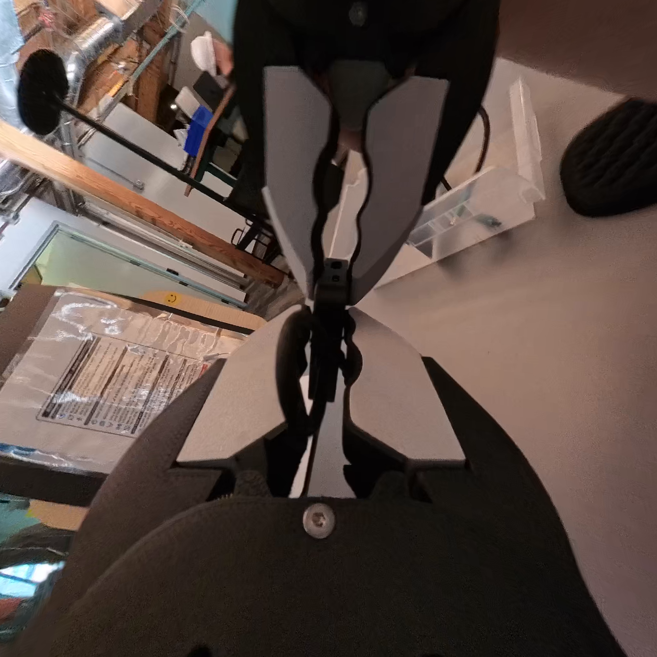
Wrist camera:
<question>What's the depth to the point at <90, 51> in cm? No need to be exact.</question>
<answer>Looks like 301 centimetres.</answer>
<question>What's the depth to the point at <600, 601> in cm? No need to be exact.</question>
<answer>Looks like 18 centimetres.</answer>
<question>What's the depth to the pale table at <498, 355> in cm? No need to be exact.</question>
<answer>Looks like 29 centimetres.</answer>
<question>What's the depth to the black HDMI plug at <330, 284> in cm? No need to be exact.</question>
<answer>Looks like 12 centimetres.</answer>
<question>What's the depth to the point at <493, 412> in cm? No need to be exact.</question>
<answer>Looks like 28 centimetres.</answer>
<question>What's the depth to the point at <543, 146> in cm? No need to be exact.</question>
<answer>Looks like 35 centimetres.</answer>
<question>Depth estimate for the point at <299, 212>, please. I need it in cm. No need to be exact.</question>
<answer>Depth: 12 centimetres.</answer>
